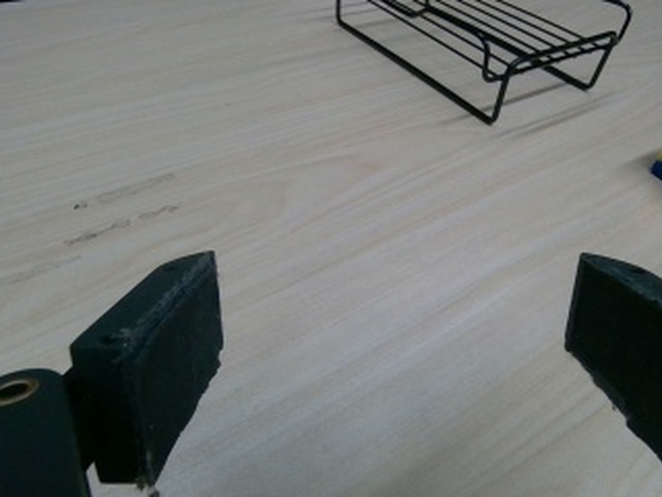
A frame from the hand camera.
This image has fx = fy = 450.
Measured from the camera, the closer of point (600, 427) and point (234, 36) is point (600, 427).
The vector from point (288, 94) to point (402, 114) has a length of 0.081 m.
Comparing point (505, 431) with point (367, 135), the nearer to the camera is point (505, 431).
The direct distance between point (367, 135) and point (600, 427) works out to 0.200 m.
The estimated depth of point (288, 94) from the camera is 0.315 m.
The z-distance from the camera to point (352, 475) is 0.148 m.
